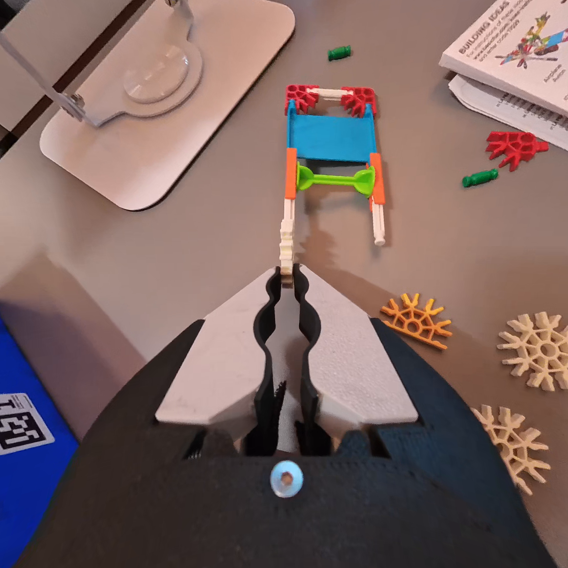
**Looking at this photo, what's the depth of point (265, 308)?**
In this image, the depth of point (265, 308) is roughly 10.0 centimetres.

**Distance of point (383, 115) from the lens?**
As far as I can tell, point (383, 115) is 19.3 centimetres from the camera.

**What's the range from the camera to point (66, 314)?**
The estimated depth of point (66, 314) from the camera is 20.1 centimetres.

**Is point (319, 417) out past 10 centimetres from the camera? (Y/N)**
N.

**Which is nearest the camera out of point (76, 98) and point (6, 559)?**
Of point (76, 98) and point (6, 559), the one in front from the camera's view is point (6, 559).

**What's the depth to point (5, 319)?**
From the lens, point (5, 319) is about 21.2 centimetres away.

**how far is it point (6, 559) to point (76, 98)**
The distance from point (6, 559) to point (76, 98) is 29.8 centimetres.

